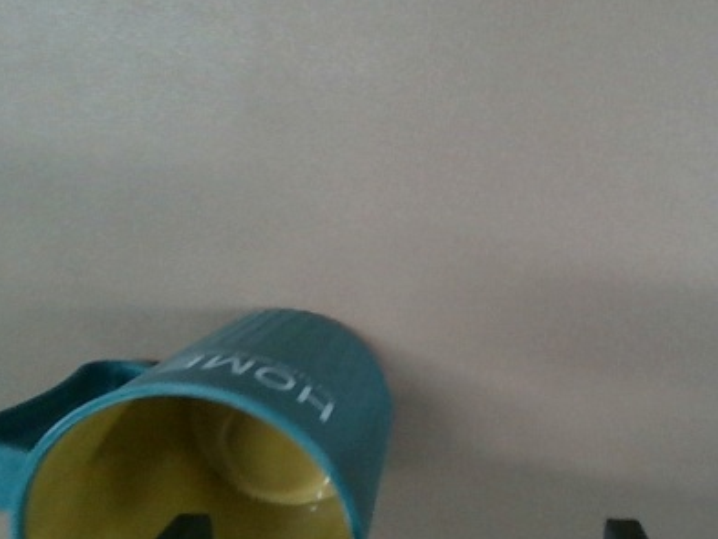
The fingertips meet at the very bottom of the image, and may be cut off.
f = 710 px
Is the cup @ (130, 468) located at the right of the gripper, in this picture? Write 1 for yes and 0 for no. 0
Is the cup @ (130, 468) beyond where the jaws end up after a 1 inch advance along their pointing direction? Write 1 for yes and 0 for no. 1
